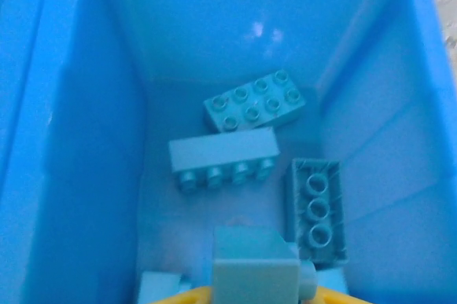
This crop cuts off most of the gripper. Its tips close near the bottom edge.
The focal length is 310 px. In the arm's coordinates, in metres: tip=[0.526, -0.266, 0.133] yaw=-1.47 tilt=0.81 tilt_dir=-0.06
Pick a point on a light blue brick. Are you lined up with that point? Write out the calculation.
Light blue brick: pixel (250, 300)
Spot straight below the gripper: (259, 303)
Offset right in the image ~ -0.007 m
Offset up in the image ~ 0.002 m
Image right, in the arm's axes = (cos(yaw), sin(yaw)) = (cos(-1.47), sin(-1.47)) = (0.101, -0.995)
Image up, in the arm's axes = (-sin(yaw), cos(yaw)) = (0.995, 0.101)
Move = offset right * image right + offset up * image up = -0.007 * (0.101, -0.995) + 0.002 * (0.995, 0.101) = (0.001, 0.007) m
New position = tip + move = (0.526, -0.266) + (0.001, 0.007) = (0.527, -0.259) m
Distance to move = sqrt(0.001**2 + 0.007**2) = 0.007 m
Lined up (within 0.02 m)? 0.007 < 0.02, so yes
